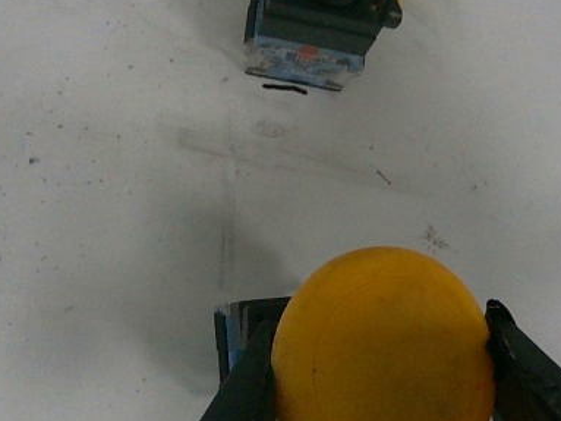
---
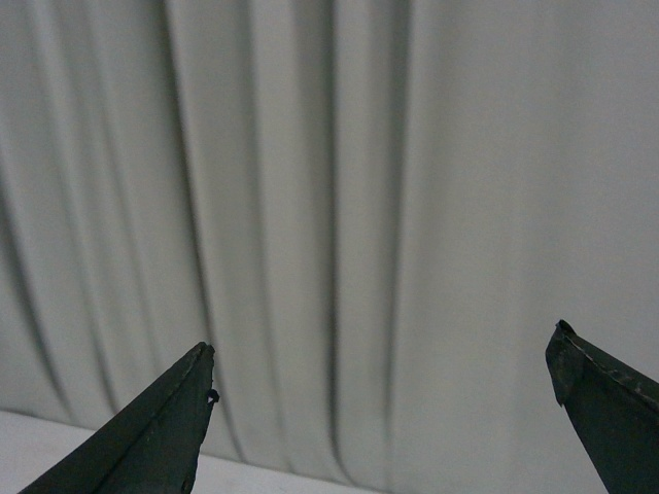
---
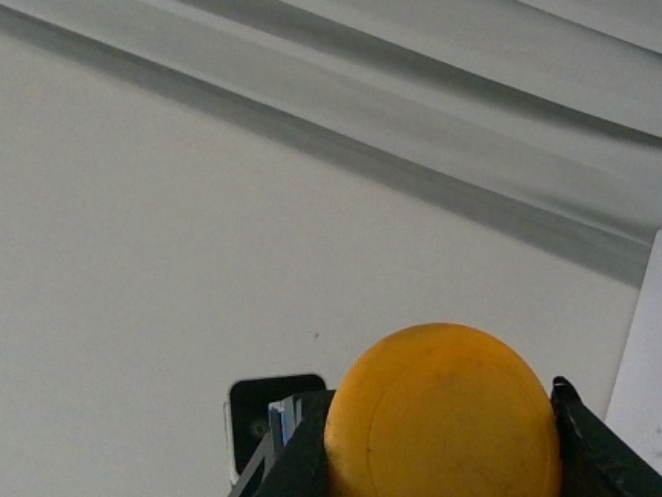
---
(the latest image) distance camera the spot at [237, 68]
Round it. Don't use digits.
Eighty-one centimetres
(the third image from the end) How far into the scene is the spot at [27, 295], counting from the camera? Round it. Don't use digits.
Sixteen centimetres
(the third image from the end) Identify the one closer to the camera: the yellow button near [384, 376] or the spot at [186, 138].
The yellow button near [384, 376]
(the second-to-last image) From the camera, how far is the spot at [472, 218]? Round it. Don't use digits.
Thirty-eight centimetres
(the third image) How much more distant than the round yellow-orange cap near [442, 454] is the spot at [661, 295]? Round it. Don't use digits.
Sixty-nine centimetres
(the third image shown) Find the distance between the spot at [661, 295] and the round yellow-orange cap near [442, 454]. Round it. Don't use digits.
Eighty centimetres
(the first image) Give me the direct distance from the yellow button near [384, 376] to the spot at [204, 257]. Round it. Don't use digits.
Nine centimetres
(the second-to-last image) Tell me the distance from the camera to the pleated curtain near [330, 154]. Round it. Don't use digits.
Thirty-nine centimetres
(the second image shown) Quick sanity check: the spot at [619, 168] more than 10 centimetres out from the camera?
Yes
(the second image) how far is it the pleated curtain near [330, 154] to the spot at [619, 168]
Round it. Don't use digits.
Twenty-four centimetres
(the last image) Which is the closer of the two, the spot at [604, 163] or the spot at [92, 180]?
The spot at [604, 163]
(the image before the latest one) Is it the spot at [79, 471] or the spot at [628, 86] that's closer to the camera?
The spot at [79, 471]
